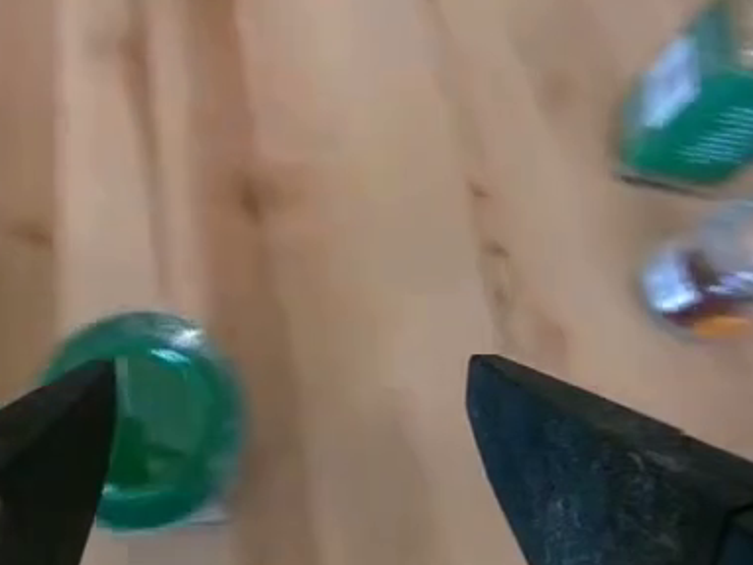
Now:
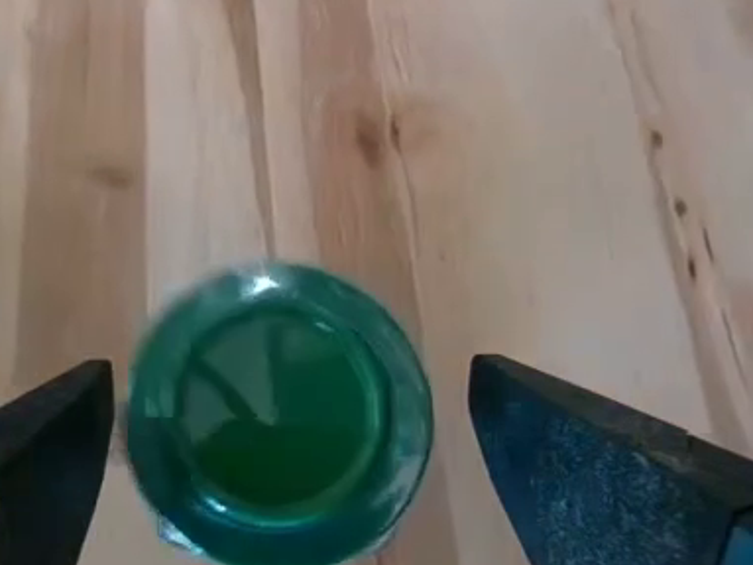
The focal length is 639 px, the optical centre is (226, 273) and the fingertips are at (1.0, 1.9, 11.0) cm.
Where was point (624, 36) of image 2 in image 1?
[453, 112]
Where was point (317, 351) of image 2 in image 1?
[161, 374]
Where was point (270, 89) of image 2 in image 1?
[167, 157]
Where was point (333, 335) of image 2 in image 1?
[172, 362]
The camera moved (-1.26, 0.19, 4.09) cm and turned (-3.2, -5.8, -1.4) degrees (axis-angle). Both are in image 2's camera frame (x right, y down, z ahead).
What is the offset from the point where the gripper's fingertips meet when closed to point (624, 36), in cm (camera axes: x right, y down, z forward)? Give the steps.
In image 1: (453, 112)
Lens distortion: small
Corrected for the turn = (453, 112) rotated by (3.2, 5.8, 1.4) degrees = (538, 72)
Parallax in x = 538 - 624 = -86 px
Pixels from centre = 538 - 226 = 312 px
Depth = (focal length * move right - pixels from centre * move ahead) / parallax = (639 * (-1.26) - 312 * 4.09) / (-86) = (-805.14 - 1276.08) / (-86) = -2081.22 / (-86) = 24.2 cm
Right of the camera: about 15.3 cm
Down from the camera: about -9.1 cm
From the fingertips = (right, down, depth) - fingertips = (15.3, -9.1, 24.2) - (1.0, 1.9, 11.0) = (14.3, -11.0, 13.2) cm
Between the fingers? no
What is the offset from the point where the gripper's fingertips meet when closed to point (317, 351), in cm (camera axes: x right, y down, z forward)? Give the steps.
In image 1: (161, 374)
Lens distortion: small
Corrected for the turn = (161, 374) rotated by (3.2, 5.8, 1.4) degrees = (224, 336)
Parallax in x = 224 - 317 = -93 px
Pixels from centre = 224 - 226 = -2 px
Depth = (focal length * move right - pixels from centre * move ahead) / parallax = (639 * (-1.26) - (-2) * 4.09) / (-93) = (-805.14 - (-8.18)) / (-93) = -796.96 / (-93) = 8.6 cm
Right of the camera = (x - centre x) * depth / focal length = (317 - 226) * 8.6 / 639 = 1.2 cm
Down from the camera = (y - centre y) * depth / focal length = (351 - 273) * 8.6 / 639 = 1.0 cm
From the fingertips = (right, down, depth) - fingertips = (1.2, 1.0, 8.6) - (1.0, 1.9, 11.0) = (0.2, -0.9, -2.4) cm
Between the fingers? maybe
